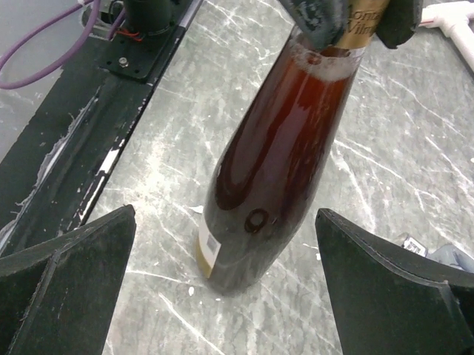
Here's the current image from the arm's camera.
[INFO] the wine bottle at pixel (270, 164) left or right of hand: right
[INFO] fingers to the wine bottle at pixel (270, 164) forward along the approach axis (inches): 1.2
